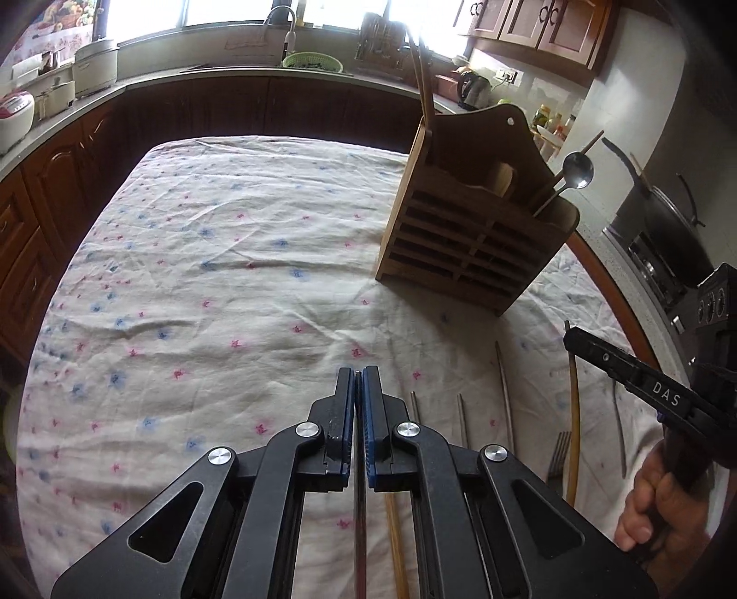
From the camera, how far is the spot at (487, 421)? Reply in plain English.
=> I'd estimate 190 mm.
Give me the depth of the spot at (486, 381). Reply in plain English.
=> Approximately 214 mm.
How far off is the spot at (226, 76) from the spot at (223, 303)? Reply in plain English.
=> My estimate is 1202 mm.
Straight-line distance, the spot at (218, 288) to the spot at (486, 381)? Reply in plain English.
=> Just about 232 mm.
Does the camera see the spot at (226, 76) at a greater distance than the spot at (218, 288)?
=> Yes.
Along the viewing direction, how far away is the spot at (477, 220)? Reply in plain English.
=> 197 mm from the camera.
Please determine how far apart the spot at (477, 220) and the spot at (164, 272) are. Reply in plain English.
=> Straight line: 261 mm.
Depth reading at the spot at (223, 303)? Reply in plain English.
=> The spot at (223, 303) sits about 202 mm away.
